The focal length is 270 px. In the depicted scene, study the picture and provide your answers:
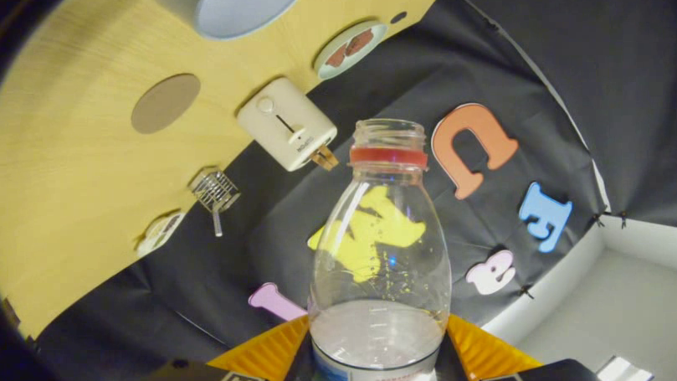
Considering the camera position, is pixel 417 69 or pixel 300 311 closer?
pixel 417 69

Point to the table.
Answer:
[59, 179]

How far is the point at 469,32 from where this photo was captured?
72.4cm

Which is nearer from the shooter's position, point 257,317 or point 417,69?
point 417,69

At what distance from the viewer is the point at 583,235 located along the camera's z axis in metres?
1.00

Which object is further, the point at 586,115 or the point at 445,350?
the point at 586,115

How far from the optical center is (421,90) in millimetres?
792

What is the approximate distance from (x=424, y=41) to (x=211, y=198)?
2.704ft

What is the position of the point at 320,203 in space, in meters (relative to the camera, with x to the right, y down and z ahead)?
(-0.057, 0.048, 0.868)

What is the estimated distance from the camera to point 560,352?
1.23 metres

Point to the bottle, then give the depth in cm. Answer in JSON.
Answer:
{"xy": [381, 288], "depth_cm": 9.3}

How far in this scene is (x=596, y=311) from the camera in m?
1.23

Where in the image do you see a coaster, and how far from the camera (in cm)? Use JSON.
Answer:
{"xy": [166, 103], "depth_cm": 29.0}

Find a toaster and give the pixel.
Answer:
(286,124)

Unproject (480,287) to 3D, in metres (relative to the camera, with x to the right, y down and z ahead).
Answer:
(0.621, 0.493, 1.027)

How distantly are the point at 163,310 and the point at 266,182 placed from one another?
2.731ft

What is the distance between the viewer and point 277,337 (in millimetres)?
106

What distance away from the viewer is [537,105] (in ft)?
2.63

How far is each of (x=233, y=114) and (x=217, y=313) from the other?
0.95 meters

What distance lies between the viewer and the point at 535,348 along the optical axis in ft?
4.77

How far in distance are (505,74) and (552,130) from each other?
12.94 inches
